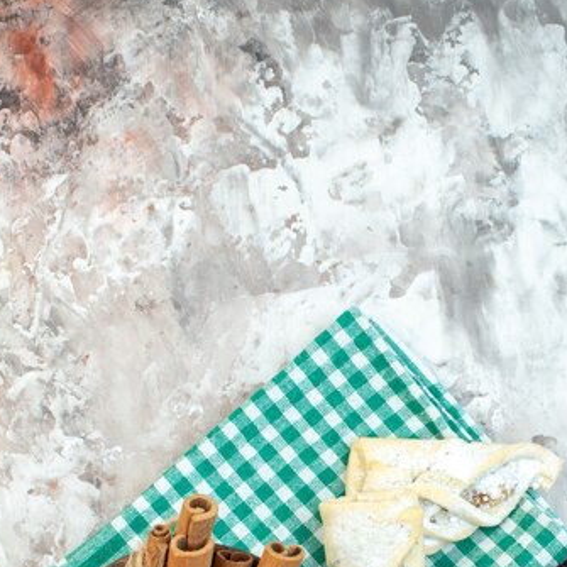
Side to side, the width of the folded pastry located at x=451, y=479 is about 53 mm.
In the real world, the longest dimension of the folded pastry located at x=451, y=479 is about 104 mm.
